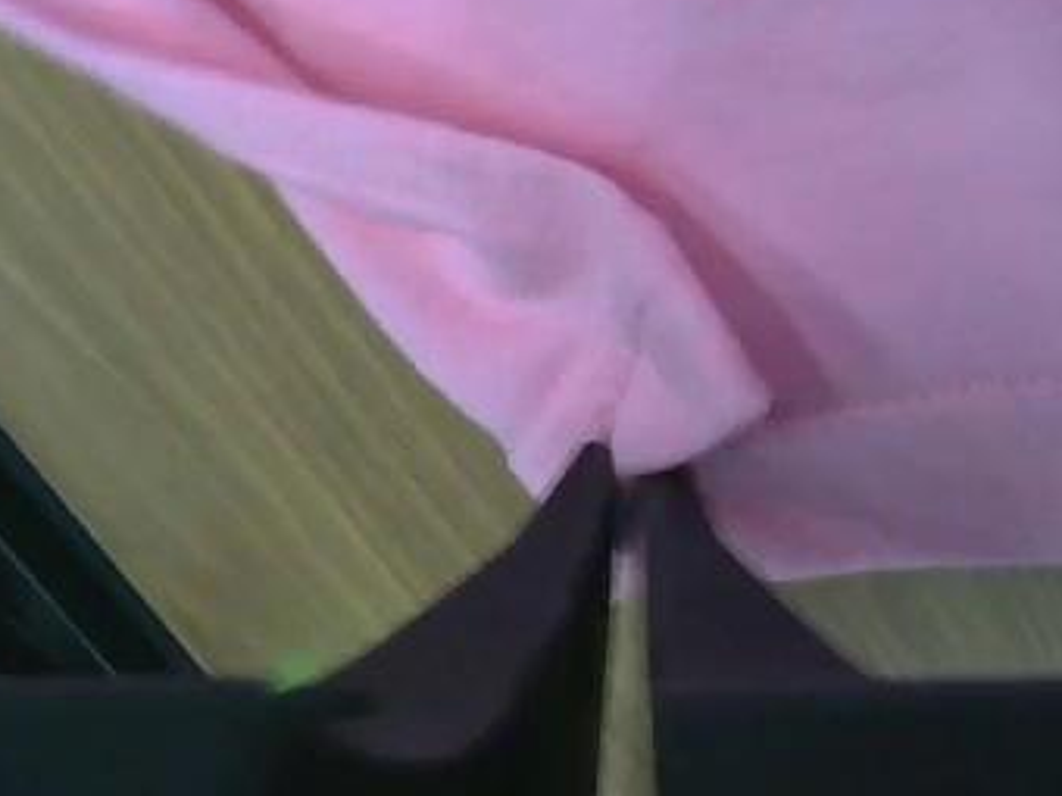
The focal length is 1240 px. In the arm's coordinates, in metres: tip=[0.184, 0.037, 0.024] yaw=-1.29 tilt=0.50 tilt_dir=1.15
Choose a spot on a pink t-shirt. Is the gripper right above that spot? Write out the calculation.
Pink t-shirt: pixel (982, 51)
Going straight down, the gripper lands at: (628, 468)
Error right in the image: about 0.034 m
Error up in the image: about 0.055 m
Image right, in the arm's axes = (cos(yaw), sin(yaw)) = (cos(-1.29), sin(-1.29)) = (0.277, -0.961)
Image up, in the arm's axes = (-sin(yaw), cos(yaw)) = (0.961, 0.277)
Move = error right * image right + error up * image up = 0.034 * (0.277, -0.961) + 0.055 * (0.961, 0.277) = (0.062, -0.017) m
Goal = tip + move = (0.184, 0.037) + (0.062, -0.017) = (0.246, 0.020) m
Distance to move = sqrt(0.062^2 + (-0.017)^2) = 0.064 m
Lined up (within 0.02 m)? 0.064 >= 0.02, so no
